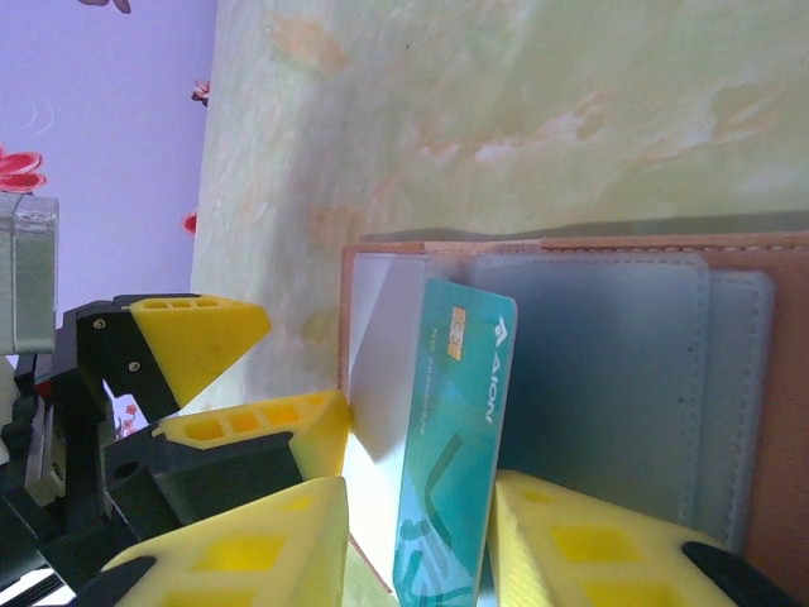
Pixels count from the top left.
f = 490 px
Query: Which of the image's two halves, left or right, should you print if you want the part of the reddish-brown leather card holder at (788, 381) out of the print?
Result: left
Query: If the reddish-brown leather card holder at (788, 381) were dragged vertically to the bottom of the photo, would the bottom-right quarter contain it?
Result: yes
